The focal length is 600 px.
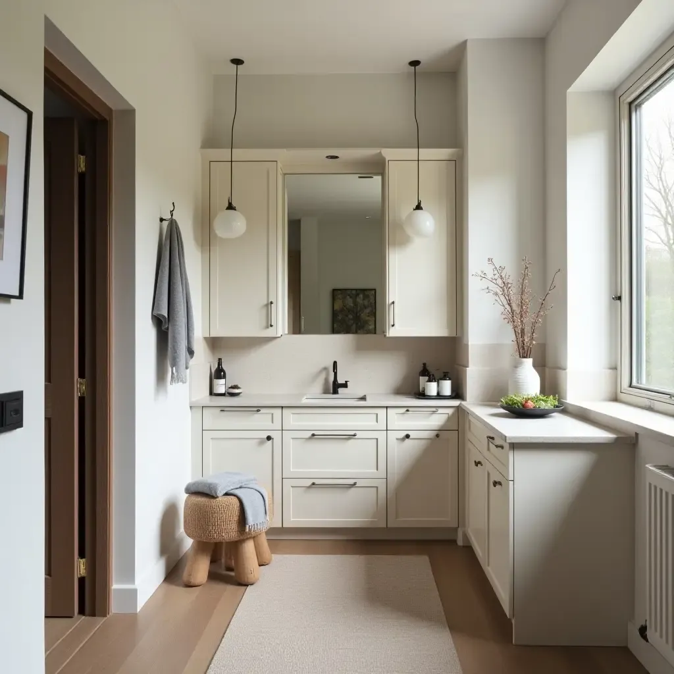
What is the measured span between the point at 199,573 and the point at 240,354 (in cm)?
150

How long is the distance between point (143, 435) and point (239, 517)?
60 centimetres

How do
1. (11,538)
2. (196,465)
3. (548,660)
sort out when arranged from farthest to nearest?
(196,465) → (548,660) → (11,538)

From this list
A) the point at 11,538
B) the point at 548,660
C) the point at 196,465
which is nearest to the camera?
the point at 11,538

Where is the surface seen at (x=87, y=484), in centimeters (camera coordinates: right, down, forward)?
(-107, 64, 257)

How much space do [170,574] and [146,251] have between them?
1614 millimetres

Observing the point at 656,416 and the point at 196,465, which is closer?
the point at 656,416

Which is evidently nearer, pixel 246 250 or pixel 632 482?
pixel 632 482

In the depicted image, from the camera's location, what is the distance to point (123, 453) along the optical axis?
8.45 ft

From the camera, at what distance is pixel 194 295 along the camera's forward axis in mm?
3559

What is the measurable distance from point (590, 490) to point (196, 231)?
2.56 metres

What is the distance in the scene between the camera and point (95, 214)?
8.38 ft

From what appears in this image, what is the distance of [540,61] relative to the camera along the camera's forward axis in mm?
3504

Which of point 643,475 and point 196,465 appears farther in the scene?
point 196,465

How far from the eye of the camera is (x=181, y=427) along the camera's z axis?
330 centimetres

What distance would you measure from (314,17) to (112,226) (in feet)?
5.35

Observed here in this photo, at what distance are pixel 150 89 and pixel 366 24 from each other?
129 centimetres

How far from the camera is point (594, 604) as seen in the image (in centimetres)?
230

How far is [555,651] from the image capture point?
228 centimetres

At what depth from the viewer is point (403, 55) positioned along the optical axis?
12.0 feet

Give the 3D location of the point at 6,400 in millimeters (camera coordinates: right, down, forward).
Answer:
(-872, 168, 1574)

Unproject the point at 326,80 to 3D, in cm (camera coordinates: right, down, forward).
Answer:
(-7, -168, 391)

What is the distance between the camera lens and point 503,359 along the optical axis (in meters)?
3.49
